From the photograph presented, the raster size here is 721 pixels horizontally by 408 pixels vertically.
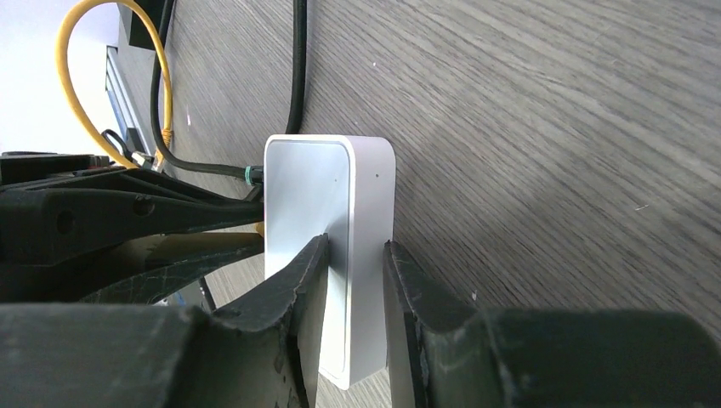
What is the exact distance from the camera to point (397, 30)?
0.469 ft

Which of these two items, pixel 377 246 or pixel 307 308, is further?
pixel 377 246

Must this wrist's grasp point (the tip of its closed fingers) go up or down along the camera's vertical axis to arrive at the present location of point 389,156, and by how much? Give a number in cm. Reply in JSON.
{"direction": "up", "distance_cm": 3.6}

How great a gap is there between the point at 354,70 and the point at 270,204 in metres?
0.079

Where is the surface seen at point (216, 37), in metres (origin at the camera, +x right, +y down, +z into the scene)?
(-0.109, -0.124, 0.271)

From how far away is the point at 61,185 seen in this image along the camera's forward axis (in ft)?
0.451

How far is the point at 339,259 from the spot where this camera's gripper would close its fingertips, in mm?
8

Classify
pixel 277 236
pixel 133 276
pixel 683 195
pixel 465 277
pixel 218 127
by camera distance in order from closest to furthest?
1. pixel 683 195
2. pixel 465 277
3. pixel 133 276
4. pixel 277 236
5. pixel 218 127

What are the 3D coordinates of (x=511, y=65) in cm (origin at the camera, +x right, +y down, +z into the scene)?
(4.5, -4.3, 11.1)

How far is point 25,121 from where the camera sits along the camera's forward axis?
586mm

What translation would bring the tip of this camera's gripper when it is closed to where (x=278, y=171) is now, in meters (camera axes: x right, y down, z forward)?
(-0.039, -0.034, 0.035)

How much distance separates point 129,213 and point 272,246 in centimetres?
6.8

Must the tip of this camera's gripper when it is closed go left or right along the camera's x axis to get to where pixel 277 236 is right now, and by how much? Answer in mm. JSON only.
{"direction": "left", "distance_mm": 41}

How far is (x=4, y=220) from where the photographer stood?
110 millimetres

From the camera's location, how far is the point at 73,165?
0.170m

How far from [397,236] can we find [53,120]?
0.712 meters

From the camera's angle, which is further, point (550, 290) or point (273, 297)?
point (550, 290)

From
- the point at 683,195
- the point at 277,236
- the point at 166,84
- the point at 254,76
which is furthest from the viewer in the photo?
the point at 166,84

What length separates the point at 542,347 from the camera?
0.105ft

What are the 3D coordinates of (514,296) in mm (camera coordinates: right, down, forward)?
(48, 29, 116)

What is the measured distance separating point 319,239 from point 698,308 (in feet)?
0.361

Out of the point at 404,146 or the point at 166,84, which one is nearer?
the point at 404,146

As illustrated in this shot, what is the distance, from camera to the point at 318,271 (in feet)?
0.373

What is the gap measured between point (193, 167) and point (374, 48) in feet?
0.694

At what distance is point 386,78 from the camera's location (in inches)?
5.87

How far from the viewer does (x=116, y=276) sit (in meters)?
0.146

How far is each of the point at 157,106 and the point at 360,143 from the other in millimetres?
324
